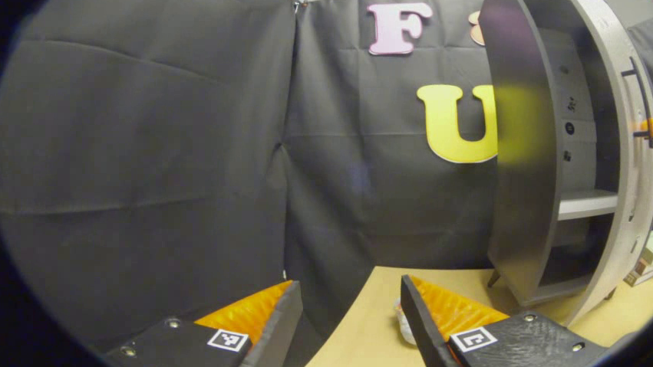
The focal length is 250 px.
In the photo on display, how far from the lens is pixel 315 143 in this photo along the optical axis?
95.2 centimetres

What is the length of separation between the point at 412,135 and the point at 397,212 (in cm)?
32.7

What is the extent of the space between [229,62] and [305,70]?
0.360 metres

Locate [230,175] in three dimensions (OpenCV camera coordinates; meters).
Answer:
(-0.320, -0.025, 0.773)

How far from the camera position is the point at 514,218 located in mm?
475

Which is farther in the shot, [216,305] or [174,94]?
[216,305]

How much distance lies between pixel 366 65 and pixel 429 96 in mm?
305

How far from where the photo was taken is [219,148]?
2.399 ft

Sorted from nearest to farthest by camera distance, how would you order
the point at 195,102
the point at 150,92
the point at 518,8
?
the point at 518,8, the point at 150,92, the point at 195,102

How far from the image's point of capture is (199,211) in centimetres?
66.2

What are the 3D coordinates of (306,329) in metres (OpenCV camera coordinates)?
(-0.120, 0.838, 1.032)

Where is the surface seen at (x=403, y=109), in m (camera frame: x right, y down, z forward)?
(0.284, -0.309, 0.840)

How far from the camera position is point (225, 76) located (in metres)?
0.717

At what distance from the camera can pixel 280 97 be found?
994 mm

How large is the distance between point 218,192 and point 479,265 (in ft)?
3.236

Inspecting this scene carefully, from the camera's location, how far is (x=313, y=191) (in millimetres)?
969

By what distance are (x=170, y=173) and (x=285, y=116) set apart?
0.596 m

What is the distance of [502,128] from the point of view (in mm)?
553

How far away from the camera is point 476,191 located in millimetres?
757

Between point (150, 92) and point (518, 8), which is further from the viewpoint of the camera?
point (150, 92)

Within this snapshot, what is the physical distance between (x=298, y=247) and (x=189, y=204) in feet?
1.711

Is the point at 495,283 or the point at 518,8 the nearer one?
the point at 518,8

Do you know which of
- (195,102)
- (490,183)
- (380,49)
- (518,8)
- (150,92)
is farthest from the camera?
(380,49)
